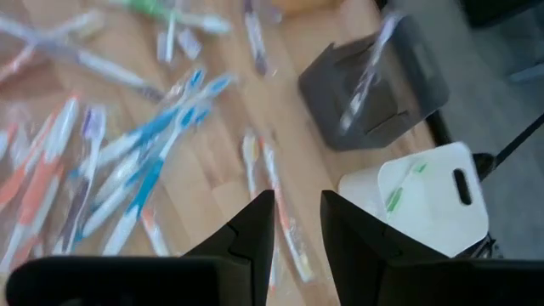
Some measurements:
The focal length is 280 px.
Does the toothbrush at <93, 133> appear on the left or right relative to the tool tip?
left
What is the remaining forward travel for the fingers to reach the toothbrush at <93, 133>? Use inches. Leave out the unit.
5.6
